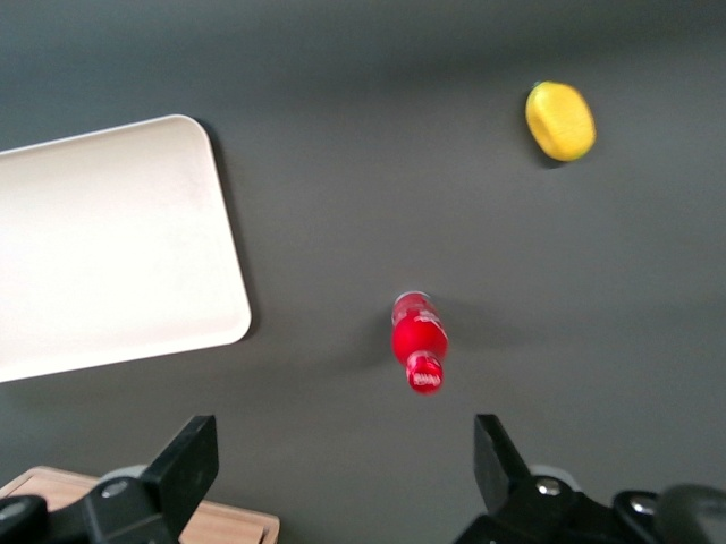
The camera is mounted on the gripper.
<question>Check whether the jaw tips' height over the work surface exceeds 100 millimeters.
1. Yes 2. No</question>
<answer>1. Yes</answer>
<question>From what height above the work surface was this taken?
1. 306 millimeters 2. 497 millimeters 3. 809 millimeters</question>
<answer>2. 497 millimeters</answer>
